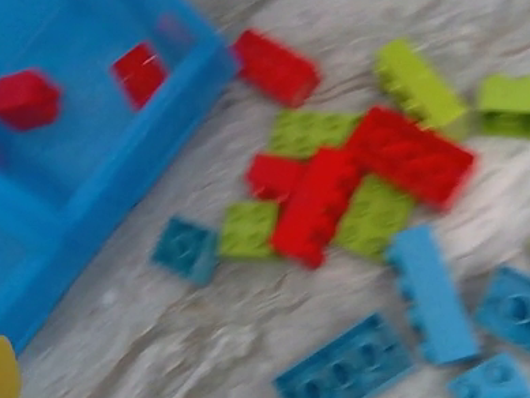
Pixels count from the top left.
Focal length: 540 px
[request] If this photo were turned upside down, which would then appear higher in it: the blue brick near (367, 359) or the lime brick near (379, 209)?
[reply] The blue brick
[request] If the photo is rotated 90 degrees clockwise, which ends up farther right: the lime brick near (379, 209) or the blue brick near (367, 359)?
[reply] The lime brick
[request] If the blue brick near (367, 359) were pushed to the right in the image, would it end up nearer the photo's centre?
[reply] No
